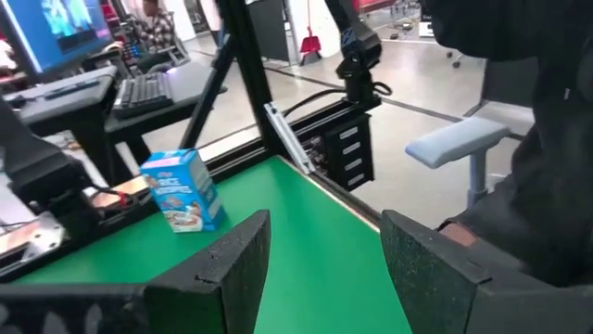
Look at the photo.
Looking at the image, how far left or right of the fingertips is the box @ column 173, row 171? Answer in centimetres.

Looks like 17.7 centimetres to the left.

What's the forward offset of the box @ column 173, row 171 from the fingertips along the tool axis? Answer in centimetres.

27.3 centimetres or so.

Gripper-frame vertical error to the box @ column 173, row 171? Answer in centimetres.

Move 8.1 centimetres down.

